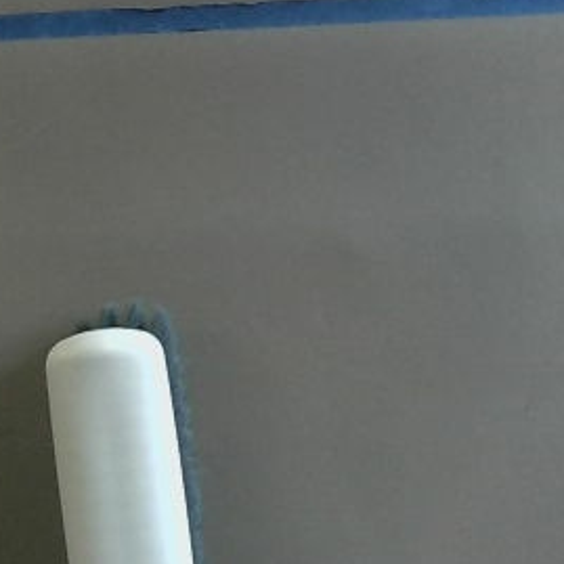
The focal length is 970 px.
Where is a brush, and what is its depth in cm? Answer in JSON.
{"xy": [114, 376], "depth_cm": 30.8}
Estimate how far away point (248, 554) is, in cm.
35.9
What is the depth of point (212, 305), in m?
0.358
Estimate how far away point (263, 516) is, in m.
0.359
